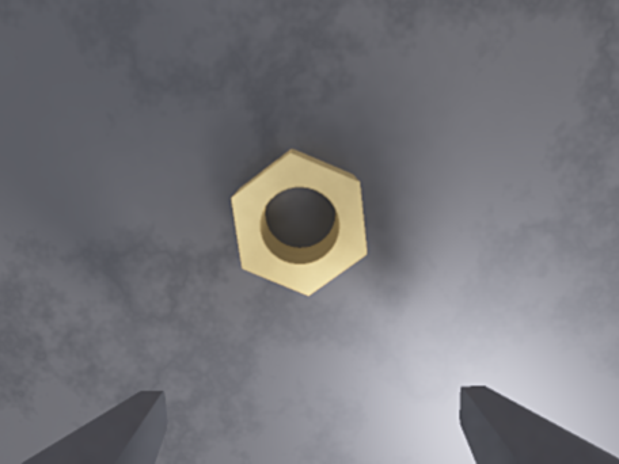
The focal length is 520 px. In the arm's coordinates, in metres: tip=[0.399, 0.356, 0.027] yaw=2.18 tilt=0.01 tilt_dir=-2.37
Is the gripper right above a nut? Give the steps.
Nut: pixel (293, 259)
Going straight down, the gripper lands at: (310, 348)
Error right in the picture ≈ -0.004 m
Error up in the picture ≈ 0.031 m
Picture right, in the arm's axes = (cos(yaw), sin(yaw)) = (cos(2.18), sin(2.18)) = (-0.572, 0.820)
Picture up, in the arm's axes = (-sin(yaw), cos(yaw)) = (-0.820, -0.572)
Move = error right · picture right + error up · picture up = -0.004 · (-0.572, 0.820) + 0.031 · (-0.820, -0.572) = (-0.023, -0.021) m
Goal = tip + move = (0.399, 0.356) + (-0.023, -0.021) = (0.376, 0.335) m
Length of the move = √((-0.023)² + (-0.021)²) = 0.031 m
Lined up (within 0.02 m)? 0.031 ≥ 0.02, so no
